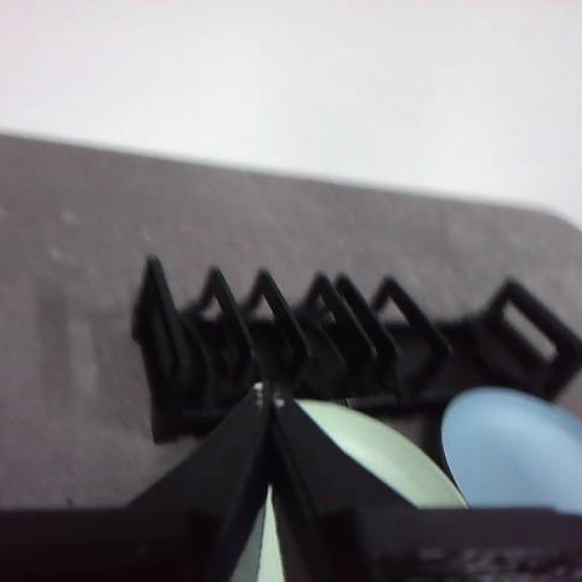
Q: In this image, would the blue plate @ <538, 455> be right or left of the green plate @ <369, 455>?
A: Right
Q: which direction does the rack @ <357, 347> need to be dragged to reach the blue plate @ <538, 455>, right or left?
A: Right
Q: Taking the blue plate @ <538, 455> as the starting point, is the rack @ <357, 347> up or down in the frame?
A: Up
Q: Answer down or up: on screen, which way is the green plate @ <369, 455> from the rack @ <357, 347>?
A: Down
